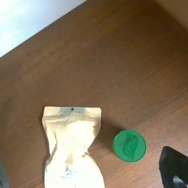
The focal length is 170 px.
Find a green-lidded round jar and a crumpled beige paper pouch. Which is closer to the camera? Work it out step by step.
Green-lidded round jar: at (129, 145), depth ≈ 34.7 cm
Crumpled beige paper pouch: at (72, 146), depth ≈ 40.8 cm
Depths: 34.7 < 40.8
Closer to the camera: green-lidded round jar
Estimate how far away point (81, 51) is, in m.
0.523
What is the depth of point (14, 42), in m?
0.551
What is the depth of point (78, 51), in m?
0.525
